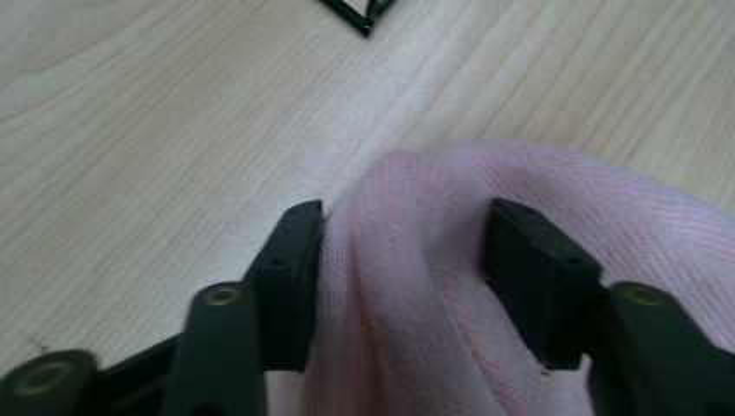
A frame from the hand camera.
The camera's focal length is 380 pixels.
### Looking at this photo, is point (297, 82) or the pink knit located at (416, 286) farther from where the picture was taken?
Point (297, 82).

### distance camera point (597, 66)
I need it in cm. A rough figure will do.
13cm.

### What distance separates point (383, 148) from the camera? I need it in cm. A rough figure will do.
13cm.

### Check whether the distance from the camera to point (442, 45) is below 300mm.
Yes.

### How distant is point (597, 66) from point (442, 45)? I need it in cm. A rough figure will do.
5cm.

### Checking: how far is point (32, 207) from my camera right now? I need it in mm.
120mm.

